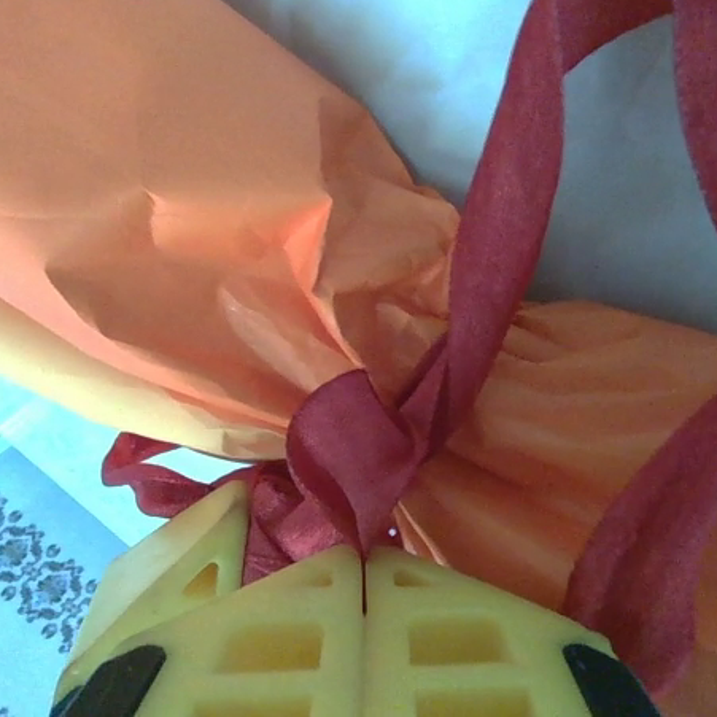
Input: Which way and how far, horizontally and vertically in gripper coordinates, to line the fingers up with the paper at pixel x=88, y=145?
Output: left by 3.9cm, up by 5.9cm
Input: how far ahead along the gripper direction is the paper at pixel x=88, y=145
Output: 2.4cm
